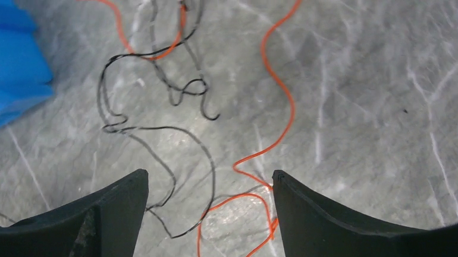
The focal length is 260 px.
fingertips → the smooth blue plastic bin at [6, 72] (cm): 16.2
